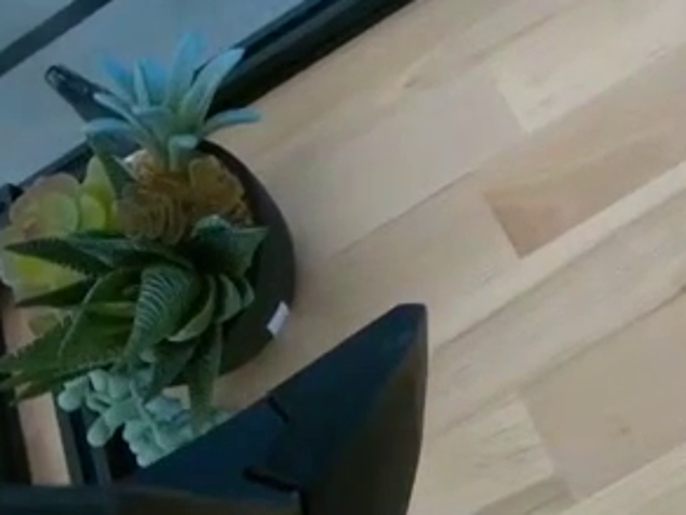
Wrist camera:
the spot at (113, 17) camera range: 1.719 m
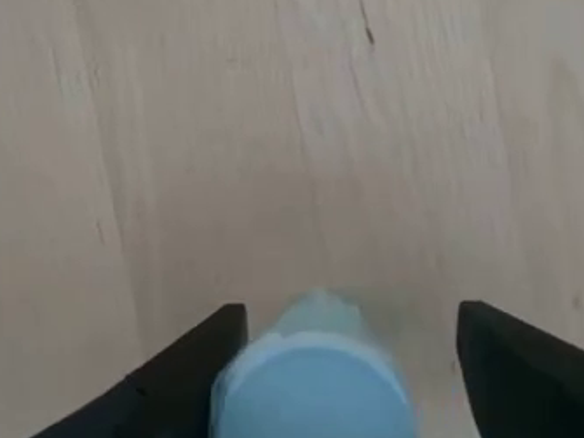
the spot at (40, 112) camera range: 0.137 m
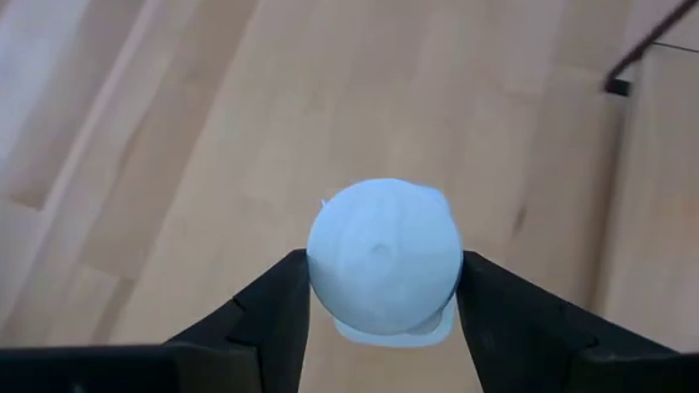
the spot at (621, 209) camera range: 0.224 m
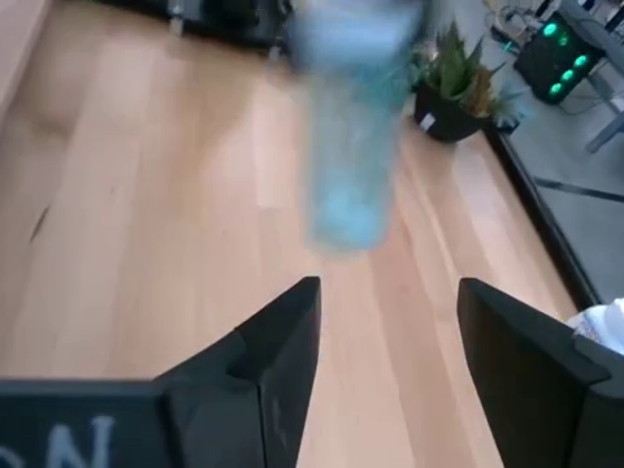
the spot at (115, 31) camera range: 0.431 m
